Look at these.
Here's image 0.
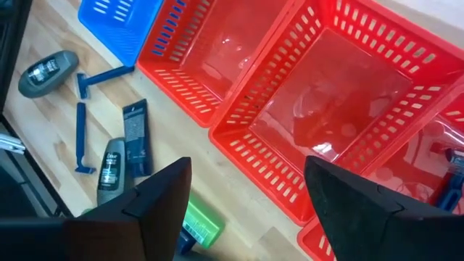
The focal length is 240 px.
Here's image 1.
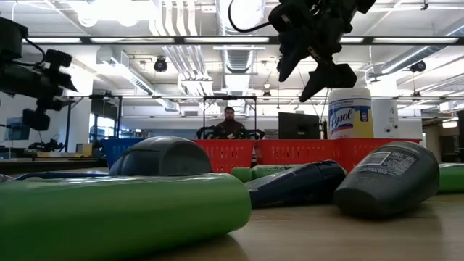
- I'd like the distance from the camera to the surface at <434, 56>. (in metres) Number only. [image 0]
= 0.148
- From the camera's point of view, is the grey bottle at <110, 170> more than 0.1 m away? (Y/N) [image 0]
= Y
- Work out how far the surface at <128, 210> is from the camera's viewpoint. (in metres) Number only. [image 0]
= 0.060
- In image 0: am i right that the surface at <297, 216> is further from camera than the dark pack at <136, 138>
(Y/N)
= N
